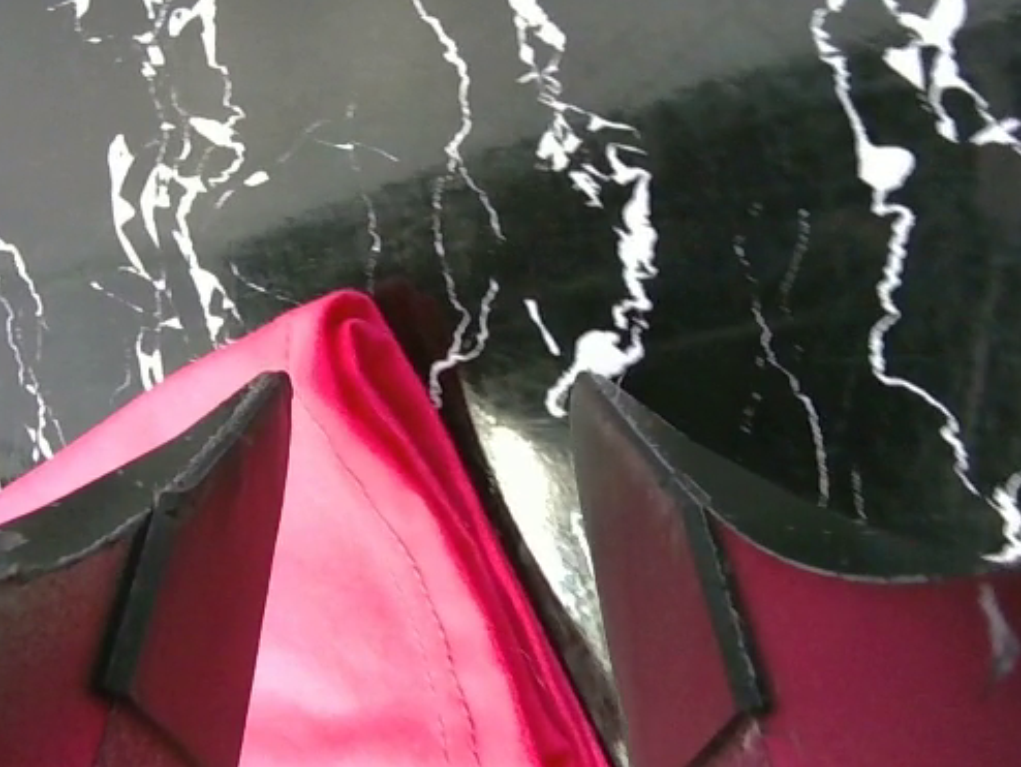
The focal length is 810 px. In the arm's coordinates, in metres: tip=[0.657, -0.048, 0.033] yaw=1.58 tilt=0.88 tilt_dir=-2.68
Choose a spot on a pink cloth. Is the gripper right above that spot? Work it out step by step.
Pink cloth: at (404, 648)
Spot straight below the gripper: (468, 371)
Offset right in the image ≈ -0.011 m
Offset up in the image ≈ -0.058 m
Image right, in the arm's axes = (cos(yaw), sin(yaw)) = (cos(1.58), sin(1.58)) = (-0.009, 1.000)
Image up, in the arm's axes = (-sin(yaw), cos(yaw)) = (-1.000, -0.009)
Move = offset right · image right + offset up · image up = -0.011 · (-0.009, 1.000) + (-0.058) · (-1.000, -0.009) = (0.058, -0.010) m
Goal = tip + move = (0.657, -0.048) + (0.058, -0.010) = (0.715, -0.058) m
Length of the move = √(0.058² + (-0.010)²) = 0.059 m
Lined up (within 0.02 m)? 0.059 ≥ 0.02, so no
